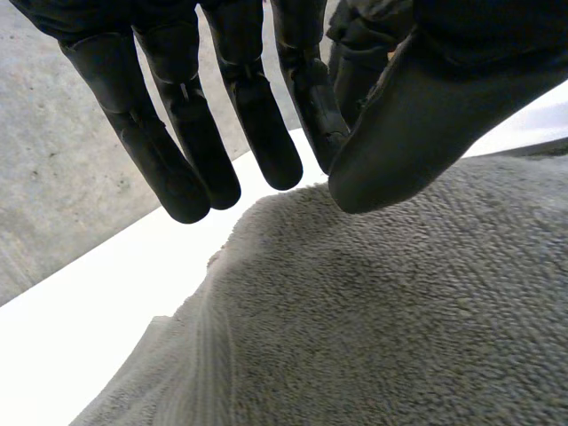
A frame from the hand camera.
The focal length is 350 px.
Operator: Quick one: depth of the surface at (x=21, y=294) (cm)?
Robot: 52.9 centimeters
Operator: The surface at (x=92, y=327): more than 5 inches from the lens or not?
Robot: yes
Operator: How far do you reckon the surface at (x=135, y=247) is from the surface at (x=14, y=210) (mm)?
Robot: 203 millimeters
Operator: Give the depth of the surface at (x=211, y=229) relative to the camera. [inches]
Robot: 17.5 inches
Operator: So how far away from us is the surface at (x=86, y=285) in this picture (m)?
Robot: 0.440 meters
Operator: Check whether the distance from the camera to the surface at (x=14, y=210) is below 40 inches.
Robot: yes
